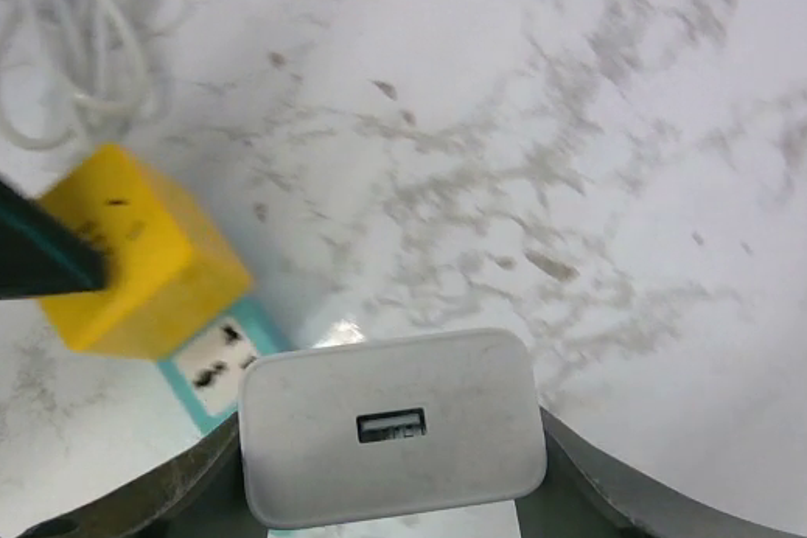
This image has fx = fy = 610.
> Please check if the white plug seen at (x=414, y=425)'s width goes beyond 2.2 inches.
[A] No
[B] Yes
A
> What's the depth to the white plug seen at (x=414, y=425)?
[A] 4.4 inches
[B] 8.2 inches
[C] 15.5 inches
A
> So how far away from us is the yellow socket cube seen at (x=176, y=274) in this picture?
[A] 12.7 inches
[B] 8.5 inches
B
> Q: distance between the white plug seen at (x=414, y=425) and the yellow socket cube seen at (x=176, y=274)?
[A] 5.5 inches
[B] 1.9 inches
[C] 9.4 inches
[D] 3.2 inches
A
> From the image, estimate how long the white plug seen at (x=414, y=425) really is.
[A] 0.3 inches
[B] 0.6 inches
[C] 2.2 inches
[D] 1.1 inches
C
